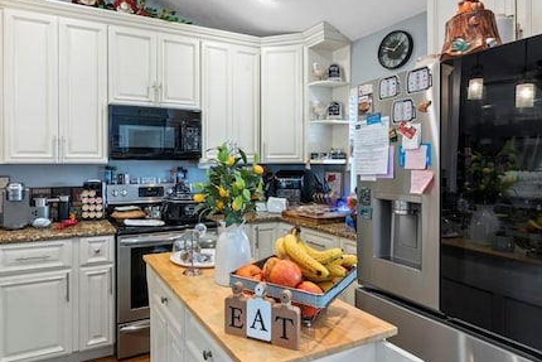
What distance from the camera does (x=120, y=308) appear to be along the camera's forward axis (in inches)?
98.7

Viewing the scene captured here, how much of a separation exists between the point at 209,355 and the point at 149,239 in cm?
157

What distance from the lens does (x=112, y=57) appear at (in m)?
2.66

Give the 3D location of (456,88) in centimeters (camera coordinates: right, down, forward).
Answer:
(68, -35, 144)

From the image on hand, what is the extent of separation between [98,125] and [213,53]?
1.19m

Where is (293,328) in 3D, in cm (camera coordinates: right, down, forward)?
(5, 39, 102)

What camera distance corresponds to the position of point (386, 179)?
67.2 inches

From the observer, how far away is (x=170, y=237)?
2.62m

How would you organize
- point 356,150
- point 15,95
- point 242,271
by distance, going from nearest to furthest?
1. point 242,271
2. point 356,150
3. point 15,95

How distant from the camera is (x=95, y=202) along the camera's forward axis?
2.75 metres

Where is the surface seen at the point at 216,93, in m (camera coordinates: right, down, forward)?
(-0.50, -0.78, 3.17)

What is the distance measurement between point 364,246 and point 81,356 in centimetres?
209

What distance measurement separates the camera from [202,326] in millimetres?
1162

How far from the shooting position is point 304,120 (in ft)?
11.1

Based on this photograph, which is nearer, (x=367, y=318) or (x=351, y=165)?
(x=367, y=318)

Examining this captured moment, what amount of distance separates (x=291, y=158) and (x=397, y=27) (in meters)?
1.37

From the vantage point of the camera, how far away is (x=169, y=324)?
4.94ft

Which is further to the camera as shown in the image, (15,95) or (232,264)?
(15,95)

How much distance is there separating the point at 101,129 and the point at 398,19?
8.04 ft

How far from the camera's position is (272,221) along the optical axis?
3.16m

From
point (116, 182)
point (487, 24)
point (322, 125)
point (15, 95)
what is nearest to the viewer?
point (487, 24)

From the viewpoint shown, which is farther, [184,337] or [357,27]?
[357,27]

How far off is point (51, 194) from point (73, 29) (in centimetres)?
131
